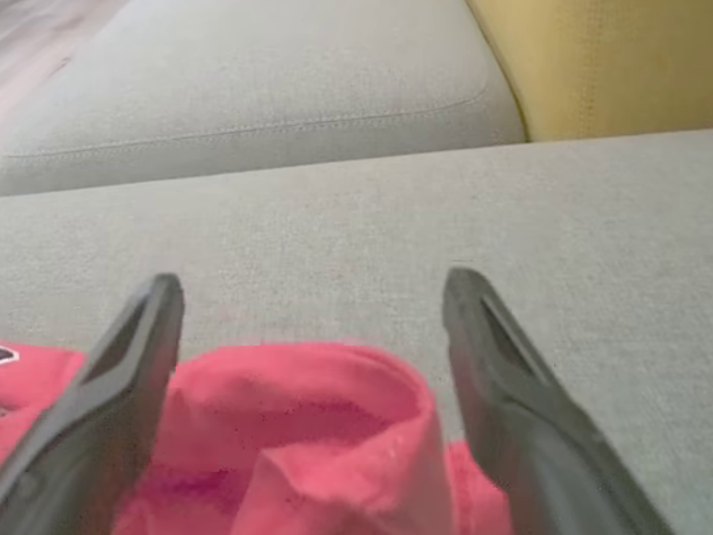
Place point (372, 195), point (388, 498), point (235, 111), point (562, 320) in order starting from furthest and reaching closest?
point (235, 111)
point (372, 195)
point (562, 320)
point (388, 498)

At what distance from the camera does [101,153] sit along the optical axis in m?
0.620

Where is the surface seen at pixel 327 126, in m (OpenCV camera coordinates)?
(-0.028, -0.133, 0.605)

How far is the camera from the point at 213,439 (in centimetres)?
16.0

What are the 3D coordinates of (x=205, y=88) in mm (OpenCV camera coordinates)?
(-156, -184, 649)

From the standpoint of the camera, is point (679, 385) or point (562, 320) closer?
point (679, 385)

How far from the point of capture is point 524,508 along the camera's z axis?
7.8cm

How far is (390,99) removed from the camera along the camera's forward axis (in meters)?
0.613

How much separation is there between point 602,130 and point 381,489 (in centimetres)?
51.7

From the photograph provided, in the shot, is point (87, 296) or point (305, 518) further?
point (87, 296)

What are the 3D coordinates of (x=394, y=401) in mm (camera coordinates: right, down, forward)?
(7, 25, 122)

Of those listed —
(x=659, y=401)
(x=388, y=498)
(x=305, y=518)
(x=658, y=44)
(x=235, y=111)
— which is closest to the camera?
(x=388, y=498)

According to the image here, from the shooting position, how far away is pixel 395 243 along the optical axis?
0.345 metres

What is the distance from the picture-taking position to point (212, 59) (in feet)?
2.240

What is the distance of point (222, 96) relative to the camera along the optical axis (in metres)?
0.636

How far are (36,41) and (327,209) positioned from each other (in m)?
2.365

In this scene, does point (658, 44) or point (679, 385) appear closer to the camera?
point (679, 385)

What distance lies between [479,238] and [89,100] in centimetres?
49.9

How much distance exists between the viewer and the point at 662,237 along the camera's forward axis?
332 millimetres

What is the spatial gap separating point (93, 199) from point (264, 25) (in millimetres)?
393

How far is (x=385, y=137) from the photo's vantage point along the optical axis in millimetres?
604

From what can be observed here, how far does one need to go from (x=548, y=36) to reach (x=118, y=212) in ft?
1.306

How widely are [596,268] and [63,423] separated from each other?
281 millimetres
